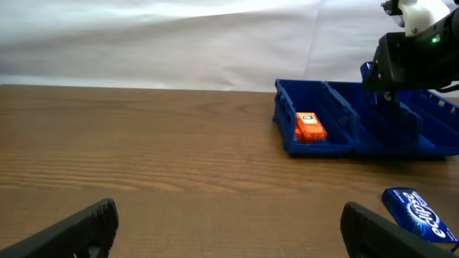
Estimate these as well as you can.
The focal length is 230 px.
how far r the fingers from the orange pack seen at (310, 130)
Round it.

32 centimetres.

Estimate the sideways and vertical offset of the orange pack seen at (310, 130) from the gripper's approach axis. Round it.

12 centimetres to the right and 10 centimetres down.

